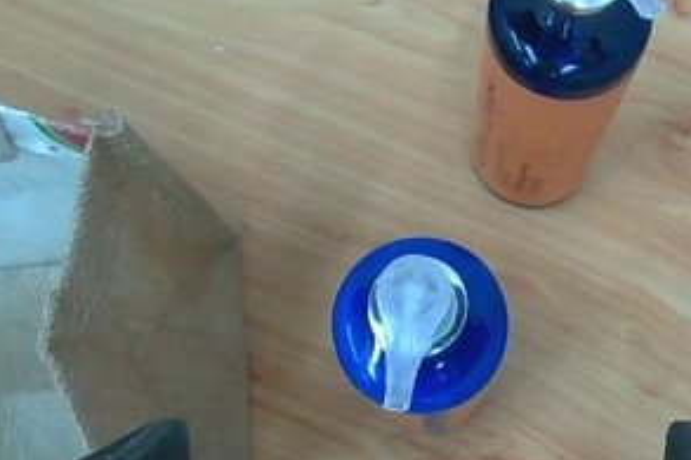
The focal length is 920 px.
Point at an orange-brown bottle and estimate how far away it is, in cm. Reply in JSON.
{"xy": [576, 1], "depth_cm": 27.7}
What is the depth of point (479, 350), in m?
0.278
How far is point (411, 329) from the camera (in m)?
0.242
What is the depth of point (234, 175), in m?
0.429
